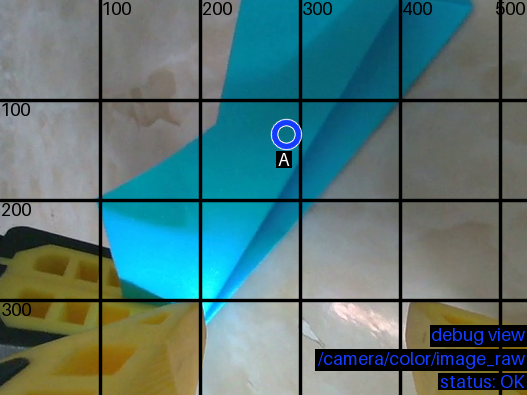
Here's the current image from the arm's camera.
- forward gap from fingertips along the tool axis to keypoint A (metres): 0.045
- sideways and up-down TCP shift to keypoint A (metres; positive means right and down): (-0.006, -0.032)
